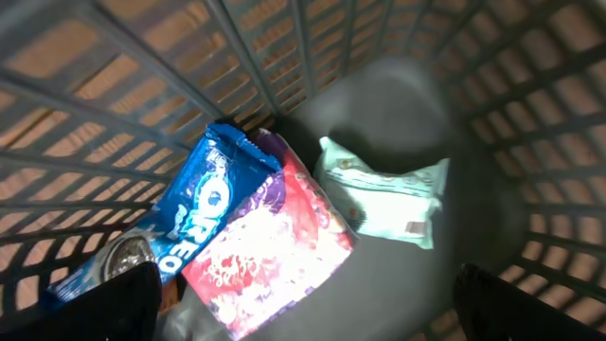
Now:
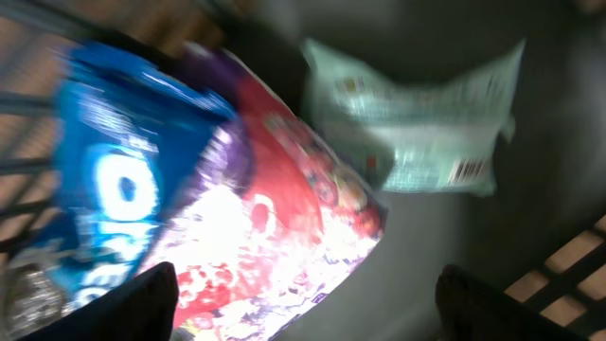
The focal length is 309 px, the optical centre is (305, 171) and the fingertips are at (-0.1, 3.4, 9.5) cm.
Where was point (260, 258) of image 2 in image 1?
[276, 257]
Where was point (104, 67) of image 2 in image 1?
[221, 133]
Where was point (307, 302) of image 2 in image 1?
[301, 291]
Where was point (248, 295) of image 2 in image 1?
[263, 281]
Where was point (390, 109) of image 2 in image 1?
[367, 182]
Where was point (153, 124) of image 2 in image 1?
[237, 166]
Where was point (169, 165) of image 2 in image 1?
[239, 189]
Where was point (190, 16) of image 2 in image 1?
[264, 114]
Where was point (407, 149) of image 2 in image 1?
[375, 206]
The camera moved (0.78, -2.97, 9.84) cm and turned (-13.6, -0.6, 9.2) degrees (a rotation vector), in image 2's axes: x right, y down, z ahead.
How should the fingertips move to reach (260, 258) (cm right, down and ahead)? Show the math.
Match in image 1: (276, 257)
Lens distortion: small
Corrected for the turn = (276, 257) rotated by (13.6, 0.6, -9.2) degrees = (288, 185)
Disparity in y = 185 - 258 = -73 px
Pixels from centre = 185 - 171 = 14 px
Depth = (focal length * move down - pixels from centre * move ahead) / disparity = (309 * (-2.97) - 14 * 9.84) / (-73) = (-917.73 - 137.76) / (-73) = -1055.49 / (-73) = 14.5 cm
Right of the camera = (x - centre x) * depth / focal length = (260 - 305) * 14.5 / 309 = -2.1 cm
Down from the camera = (y - centre y) * depth / focal length = (258 - 171) * 14.5 / 309 = 4.1 cm
From the fingertips = (right, down, depth) - fingertips = (-2.1, 4.1, 14.5) - (-0.1, 3.4, 9.5) = (-2.0, 0.7, 5.0) cm
Would closing now pinch that exact spot? no
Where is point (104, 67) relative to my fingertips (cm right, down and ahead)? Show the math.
Match in image 1: (221, 133)
Lens distortion: small
Corrected for the turn = (221, 133) rotated by (13.6, 0.6, -9.2) degrees = (209, 70)
Disparity in x = 209 - 104 = 105 px
Pixels from centre = 209 - 305 = -96 px
Depth = (focal length * move right - pixels from centre * move ahead) / disparity = (309 * 0.78 - (-96) * 9.84) / 105 = (241.02 - (-944.64)) / 105 = 1185.66 / 105 = 11.3 cm
Right of the camera = (x - centre x) * depth / focal length = (104 - 305) * 11.3 / 309 = -7.4 cm
Down from the camera = (y - centre y) * depth / focal length = (67 - 171) * 11.3 / 309 = -3.8 cm
From the fingertips = (right, down, depth) - fingertips = (-7.4, -3.8, 11.3) - (-0.1, 3.4, 9.5) = (-7.3, -7.2, 1.8) cm
Would closing now pinch that exact spot? no
